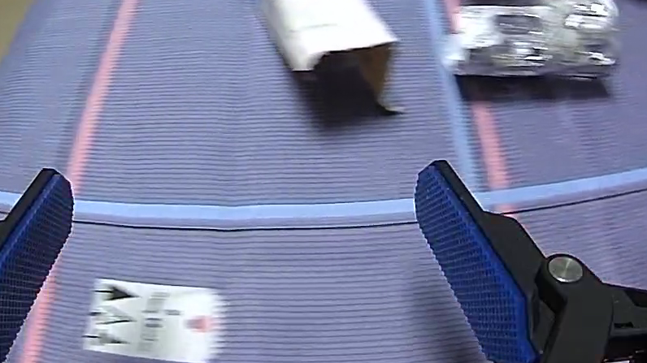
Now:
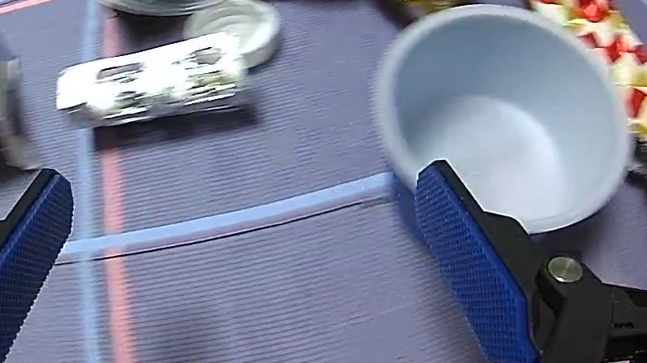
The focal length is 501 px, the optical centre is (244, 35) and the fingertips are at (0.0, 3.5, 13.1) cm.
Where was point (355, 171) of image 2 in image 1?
out of view
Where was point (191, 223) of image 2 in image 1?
[572, 183]
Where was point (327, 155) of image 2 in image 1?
out of view
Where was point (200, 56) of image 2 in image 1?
[586, 22]
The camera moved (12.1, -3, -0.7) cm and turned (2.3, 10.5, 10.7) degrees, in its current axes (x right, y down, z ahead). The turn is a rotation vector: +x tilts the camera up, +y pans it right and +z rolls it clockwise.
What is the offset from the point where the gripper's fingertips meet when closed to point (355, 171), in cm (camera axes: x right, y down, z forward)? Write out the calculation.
In image 1: out of view, so can't triangulate
Depth ~ 18.2 cm
Right of the camera ~ 4.2 cm
Down from the camera ~ 5.2 cm
From the fingertips = (right, down, depth) - fingertips = (4.2, 5.2, 18.2) - (0.0, 3.5, 13.1) = (4.2, 1.7, 5.1) cm
Between the fingers? no
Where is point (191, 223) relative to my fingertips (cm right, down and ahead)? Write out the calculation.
In image 1: (572, 183)
Lens distortion: too large to triangulate
Depth ~ 17.6 cm
Right of the camera ~ -2.0 cm
Down from the camera ~ 7.0 cm
From the fingertips = (right, down, depth) - fingertips = (-2.0, 7.0, 17.6) - (0.0, 3.5, 13.1) = (-2.0, 3.5, 4.5) cm
Between the fingers? no
